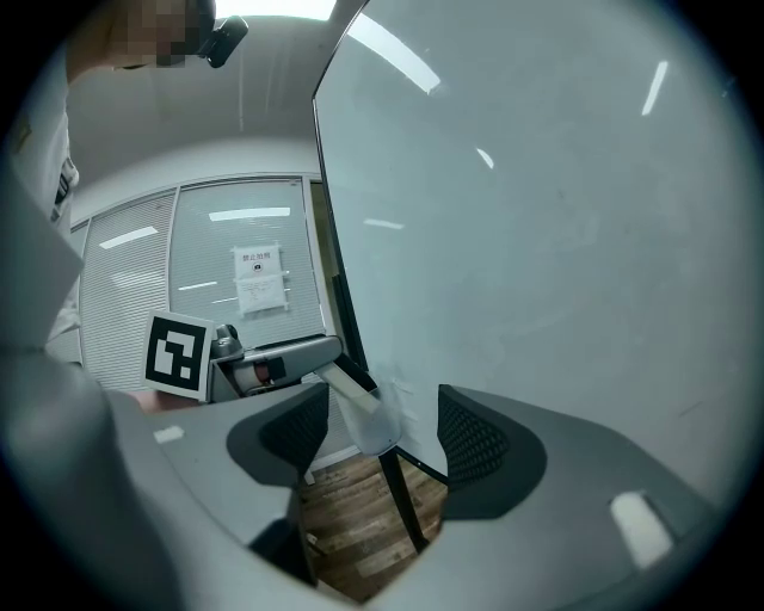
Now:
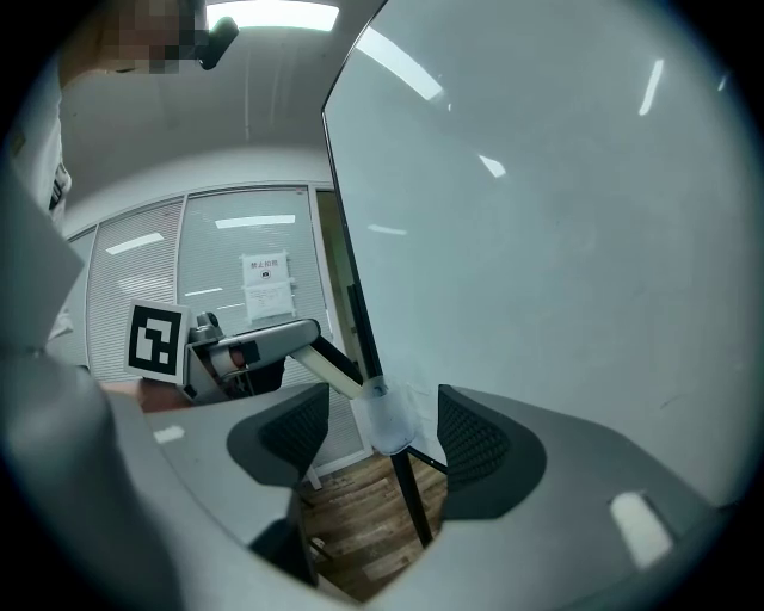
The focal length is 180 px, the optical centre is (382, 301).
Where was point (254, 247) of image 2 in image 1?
[247, 240]
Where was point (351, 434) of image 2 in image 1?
[341, 430]
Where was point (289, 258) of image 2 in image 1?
[282, 250]
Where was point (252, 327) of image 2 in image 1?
[244, 321]
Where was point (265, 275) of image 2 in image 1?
[257, 267]
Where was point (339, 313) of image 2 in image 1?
[331, 307]
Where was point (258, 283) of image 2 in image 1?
[250, 276]
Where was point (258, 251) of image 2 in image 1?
[250, 243]
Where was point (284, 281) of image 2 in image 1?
[277, 273]
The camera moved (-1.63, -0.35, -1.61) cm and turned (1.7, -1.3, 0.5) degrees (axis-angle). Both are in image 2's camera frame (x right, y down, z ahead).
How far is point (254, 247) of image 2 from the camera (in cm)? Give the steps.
Match in image 1: (247, 240)
Lens distortion: too large to triangulate
Depth by eye ≈ 113.9 cm
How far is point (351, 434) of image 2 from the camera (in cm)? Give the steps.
Match in image 1: (341, 430)
Lens distortion: too large to triangulate
Depth by eye ≈ 117.2 cm
